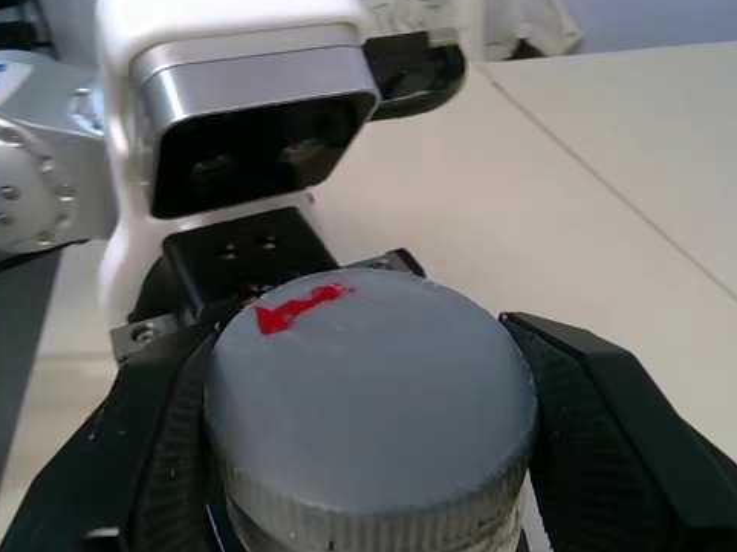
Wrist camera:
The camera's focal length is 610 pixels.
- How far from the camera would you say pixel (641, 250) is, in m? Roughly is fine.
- 0.43 meters.
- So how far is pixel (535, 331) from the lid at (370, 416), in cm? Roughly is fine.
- 3 centimeters.
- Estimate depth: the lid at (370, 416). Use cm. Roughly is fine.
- 8 centimeters.
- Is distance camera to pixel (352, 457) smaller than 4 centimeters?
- Nope.
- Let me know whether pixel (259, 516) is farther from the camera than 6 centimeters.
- Yep.
